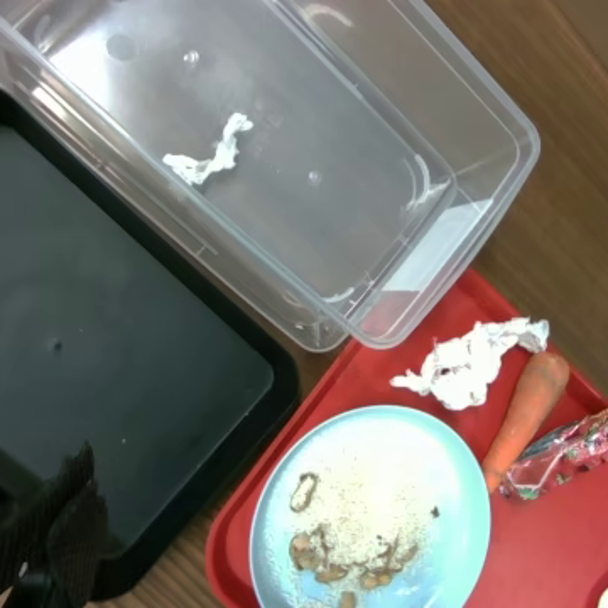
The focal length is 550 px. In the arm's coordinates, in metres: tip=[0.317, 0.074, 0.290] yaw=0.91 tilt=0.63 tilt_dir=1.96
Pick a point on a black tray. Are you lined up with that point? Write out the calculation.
Black tray: pixel (10, 338)
Spot straight below the gripper: (215, 385)
Offset right in the image ≈ -0.123 m
Offset up in the image ≈ 0.031 m
Image right, in the arm's axes = (cos(yaw), sin(yaw)) = (cos(0.91), sin(0.91)) = (0.614, 0.790)
Image up, in the arm's axes = (-sin(yaw), cos(yaw)) = (-0.790, 0.614)
Move = offset right × image right + offset up × image up = -0.123 × (0.614, 0.790) + 0.031 × (-0.790, 0.614) = (-0.100, -0.078) m
New position = tip + move = (0.317, 0.074) + (-0.100, -0.078) = (0.217, -0.004) m
Length of the move = √((-0.100)² + (-0.078)²) = 0.127 m
Lined up (within 0.02 m)? 0.127 ≥ 0.02, so no
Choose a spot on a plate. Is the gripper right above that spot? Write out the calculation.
Plate: pixel (453, 497)
Spot straight below the gripper: (215, 385)
Offset right in the image ≈ 0.183 m
Offset up in the image ≈ -0.088 m
Image right, in the arm's axes = (cos(yaw), sin(yaw)) = (cos(0.91), sin(0.91)) = (0.614, 0.790)
Image up, in the arm's axes = (-sin(yaw), cos(yaw)) = (-0.790, 0.614)
Move = offset right × image right + offset up × image up = 0.183 × (0.614, 0.790) + (-0.088) × (-0.790, 0.614) = (0.182, 0.091) m
New position = tip + move = (0.317, 0.074) + (0.182, 0.091) = (0.499, 0.165) m
Length of the move = √(0.182² + 0.091²) = 0.203 m
Lined up (within 0.02 m)? 0.203 ≥ 0.02, so no
